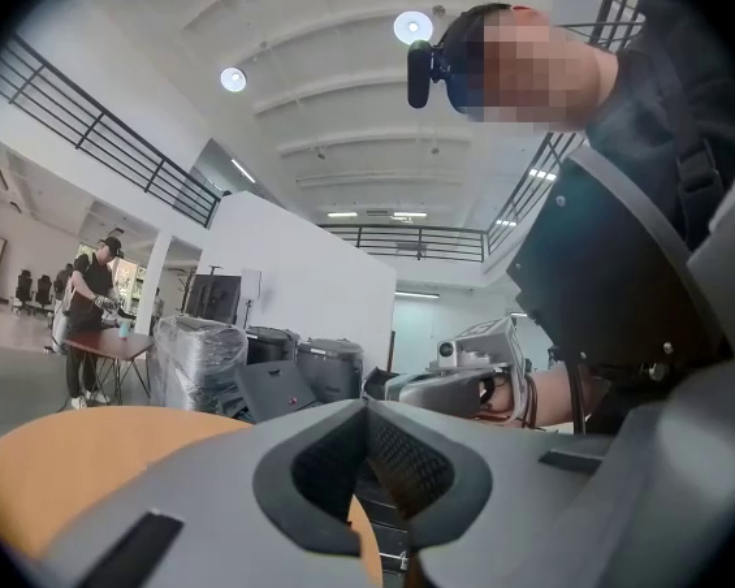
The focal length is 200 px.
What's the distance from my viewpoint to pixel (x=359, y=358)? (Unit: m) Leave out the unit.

2.198

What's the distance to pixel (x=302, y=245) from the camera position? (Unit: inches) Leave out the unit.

136.7

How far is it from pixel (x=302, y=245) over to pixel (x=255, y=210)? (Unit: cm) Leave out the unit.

173.1

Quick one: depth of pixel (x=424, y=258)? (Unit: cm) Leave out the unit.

486.0

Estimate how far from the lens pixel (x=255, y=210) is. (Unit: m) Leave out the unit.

3.915

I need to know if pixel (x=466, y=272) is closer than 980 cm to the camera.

yes

